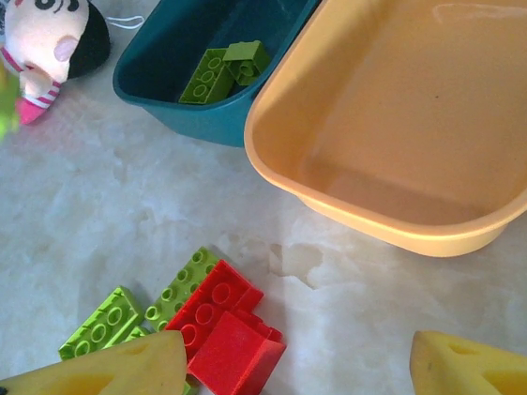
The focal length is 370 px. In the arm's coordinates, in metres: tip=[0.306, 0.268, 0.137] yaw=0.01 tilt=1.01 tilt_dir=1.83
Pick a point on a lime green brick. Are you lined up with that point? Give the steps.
Lime green brick: at (188, 279)
Spot straight below the gripper: (383, 385)
Error right in the image ≈ -0.123 m
Error up in the image ≈ 0.068 m
Image right, in the arm's axes = (cos(yaw), sin(yaw)) = (cos(0.01), sin(0.01)) = (1.000, 0.010)
Image up, in the arm's axes = (-sin(yaw), cos(yaw)) = (-0.010, 1.000)
Move = error right × image right + error up × image up = -0.123 × (1.000, 0.010) + 0.068 × (-0.010, 1.000) = (-0.124, 0.067) m
New position = tip + move = (0.306, 0.268) + (-0.124, 0.067) = (0.182, 0.335) m
Length of the move = √((-0.124)² + 0.067²) = 0.141 m
Lined up (within 0.02 m)? 0.141 ≥ 0.02, so no
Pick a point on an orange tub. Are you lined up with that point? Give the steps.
Orange tub: at (418, 112)
Spot straight below the gripper: (383, 385)
Error right in the image ≈ 0.046 m
Error up in the image ≈ 0.171 m
Image right, in the arm's axes = (cos(yaw), sin(yaw)) = (cos(0.01), sin(0.01)) = (1.000, 0.010)
Image up, in the arm's axes = (-sin(yaw), cos(yaw)) = (-0.010, 1.000)
Move = error right × image right + error up × image up = 0.046 × (1.000, 0.010) + 0.171 × (-0.010, 1.000) = (0.044, 0.171) m
New position = tip + move = (0.306, 0.268) + (0.044, 0.171) = (0.350, 0.439) m
Length of the move = √(0.044² + 0.171²) = 0.177 m
Lined up (within 0.02 m)? 0.177 ≥ 0.02, so no
